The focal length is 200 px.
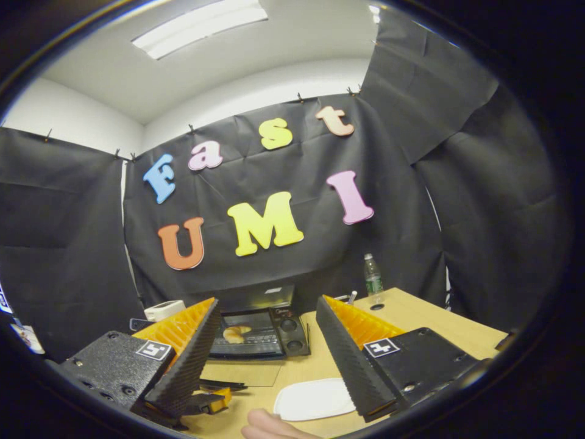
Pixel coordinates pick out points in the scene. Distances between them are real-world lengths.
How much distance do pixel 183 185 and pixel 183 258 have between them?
0.504m

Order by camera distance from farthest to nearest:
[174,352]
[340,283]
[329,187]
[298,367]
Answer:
[329,187] → [340,283] → [298,367] → [174,352]

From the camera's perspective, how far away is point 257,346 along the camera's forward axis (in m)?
0.423

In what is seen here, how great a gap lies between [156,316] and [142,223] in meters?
0.718

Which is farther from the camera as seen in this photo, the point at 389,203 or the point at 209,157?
the point at 209,157

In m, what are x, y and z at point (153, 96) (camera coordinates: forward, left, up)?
(1.429, 1.595, 1.759)

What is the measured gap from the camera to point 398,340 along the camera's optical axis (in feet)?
0.240

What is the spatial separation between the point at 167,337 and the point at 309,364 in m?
0.453

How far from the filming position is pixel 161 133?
1650 millimetres

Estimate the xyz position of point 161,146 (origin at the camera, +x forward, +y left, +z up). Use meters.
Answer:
(1.140, 0.976, 0.649)

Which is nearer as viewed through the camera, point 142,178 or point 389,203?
point 389,203

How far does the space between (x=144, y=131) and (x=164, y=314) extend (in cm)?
252.0

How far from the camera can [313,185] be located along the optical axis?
3.278 ft

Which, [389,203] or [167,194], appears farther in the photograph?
[167,194]

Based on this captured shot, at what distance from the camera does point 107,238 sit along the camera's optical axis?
743 mm

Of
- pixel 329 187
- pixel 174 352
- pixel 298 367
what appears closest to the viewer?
pixel 174 352

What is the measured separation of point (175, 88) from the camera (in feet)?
4.932

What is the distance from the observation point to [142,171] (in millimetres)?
1093

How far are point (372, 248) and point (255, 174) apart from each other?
2.479 feet

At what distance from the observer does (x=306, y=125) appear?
3.612 ft

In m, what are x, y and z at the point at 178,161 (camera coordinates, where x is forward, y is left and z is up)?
(1.105, 0.761, 0.460)

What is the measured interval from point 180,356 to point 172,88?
2707mm

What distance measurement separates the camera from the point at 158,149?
3.723 ft
